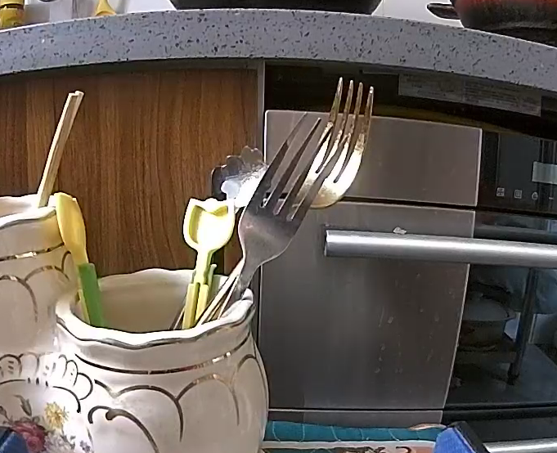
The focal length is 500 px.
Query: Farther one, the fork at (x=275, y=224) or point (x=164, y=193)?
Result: Farther: point (x=164, y=193)
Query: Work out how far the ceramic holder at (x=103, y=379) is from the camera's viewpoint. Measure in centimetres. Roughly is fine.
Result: It's 17 centimetres away.
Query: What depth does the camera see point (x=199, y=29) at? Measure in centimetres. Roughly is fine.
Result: 39 centimetres, roughly.
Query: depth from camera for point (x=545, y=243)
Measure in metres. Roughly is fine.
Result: It's 0.46 metres away.
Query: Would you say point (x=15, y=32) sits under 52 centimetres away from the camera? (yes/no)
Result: Yes
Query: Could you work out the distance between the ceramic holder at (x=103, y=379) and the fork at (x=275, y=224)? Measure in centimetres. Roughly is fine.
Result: Around 9 centimetres.
